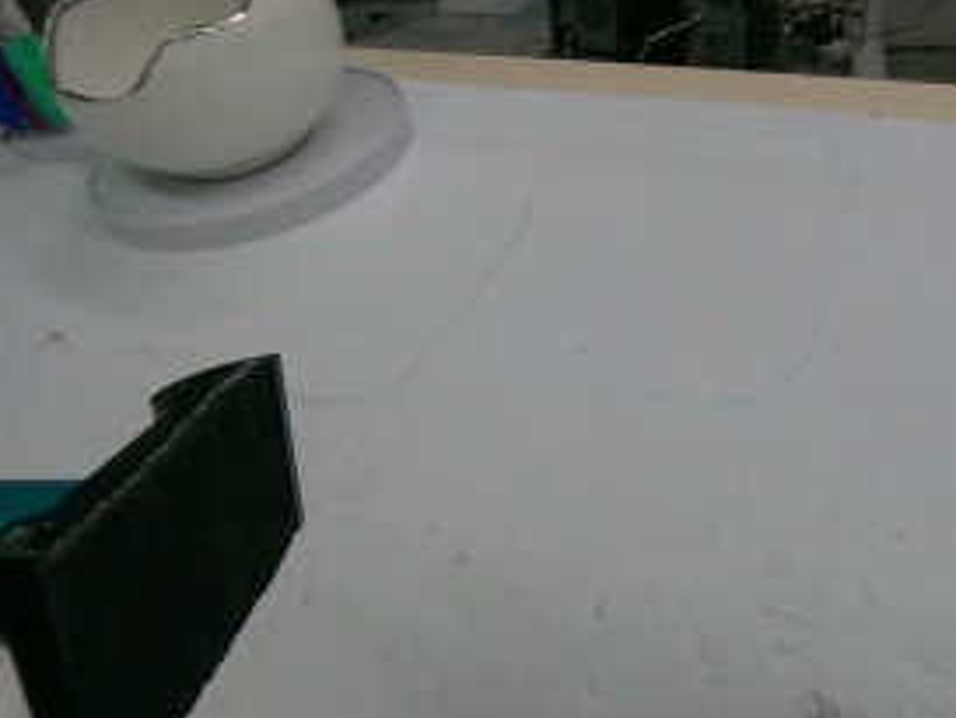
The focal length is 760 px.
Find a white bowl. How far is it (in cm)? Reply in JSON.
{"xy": [194, 47], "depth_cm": 30.6}
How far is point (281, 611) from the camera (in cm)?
21.2
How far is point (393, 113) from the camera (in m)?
0.401
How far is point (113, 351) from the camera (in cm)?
30.5
